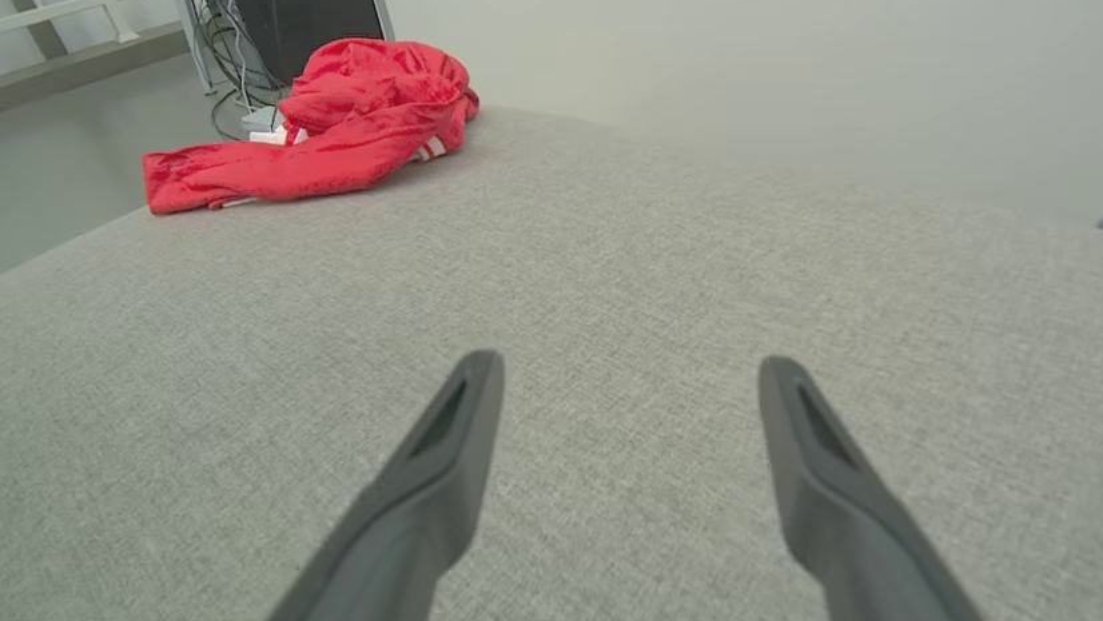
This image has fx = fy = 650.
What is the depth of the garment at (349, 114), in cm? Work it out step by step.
Real span ≈ 22.4 cm
Endpoints: (146, 200), (464, 67)
Apparent span = √((464 − 146)² + (200 − 67)²) = 345 px
Distance from the camera = focal length × real span ÷ apparent span = 650 × 22.4 ÷ 345 = 42.2 cm
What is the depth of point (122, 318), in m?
0.300
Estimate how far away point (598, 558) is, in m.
0.170
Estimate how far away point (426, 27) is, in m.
0.950
